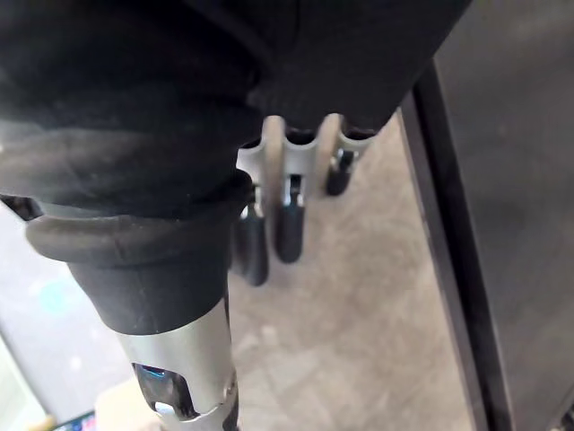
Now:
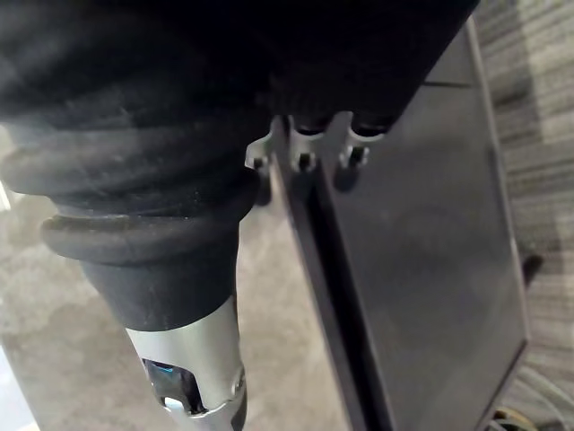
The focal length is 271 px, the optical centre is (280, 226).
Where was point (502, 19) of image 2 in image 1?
out of view
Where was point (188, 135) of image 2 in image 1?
on the gripper
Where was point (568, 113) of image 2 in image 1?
out of view
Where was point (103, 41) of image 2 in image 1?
on the gripper
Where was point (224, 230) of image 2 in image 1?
on the gripper
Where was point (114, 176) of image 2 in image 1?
on the gripper
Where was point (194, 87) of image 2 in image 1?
on the gripper
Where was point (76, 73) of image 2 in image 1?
on the gripper
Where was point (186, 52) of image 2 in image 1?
on the gripper
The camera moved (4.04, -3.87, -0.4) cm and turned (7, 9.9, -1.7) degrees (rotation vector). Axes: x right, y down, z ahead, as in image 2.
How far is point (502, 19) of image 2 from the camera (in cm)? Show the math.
In image 1: out of view, so can't triangulate
Depth by eye ≈ 45.0 cm
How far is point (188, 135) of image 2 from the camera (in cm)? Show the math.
In image 1: it moves with the camera, so can't triangulate
Depth by eye ≈ 4.7 cm
